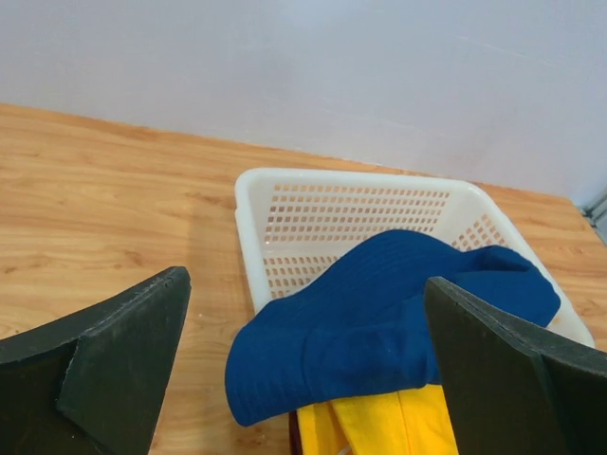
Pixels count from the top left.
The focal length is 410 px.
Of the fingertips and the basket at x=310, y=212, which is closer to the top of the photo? the basket at x=310, y=212
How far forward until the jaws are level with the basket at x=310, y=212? 25.2 cm
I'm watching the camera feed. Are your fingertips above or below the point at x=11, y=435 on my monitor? above
